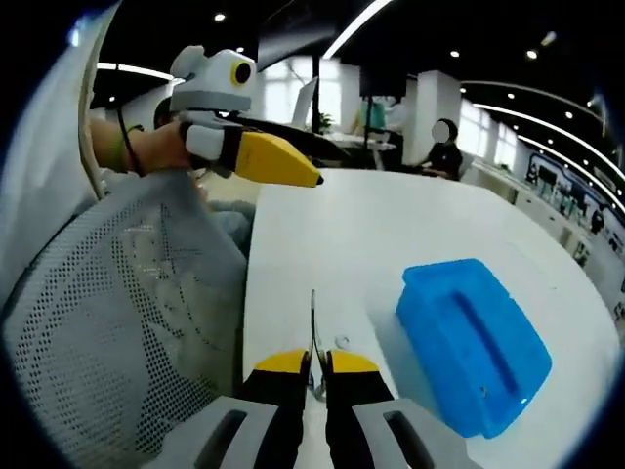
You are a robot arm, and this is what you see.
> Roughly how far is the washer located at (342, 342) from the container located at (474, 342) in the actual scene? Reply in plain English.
The straight-line distance between the washer located at (342, 342) and the container located at (474, 342) is 14.6 centimetres.
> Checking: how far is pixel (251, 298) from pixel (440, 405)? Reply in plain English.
From pixel (251, 298) to pixel (440, 405) it is 21.2 centimetres.
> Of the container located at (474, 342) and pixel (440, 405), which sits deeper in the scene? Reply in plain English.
Of the pair the container located at (474, 342) and pixel (440, 405), the one farther out is the container located at (474, 342).
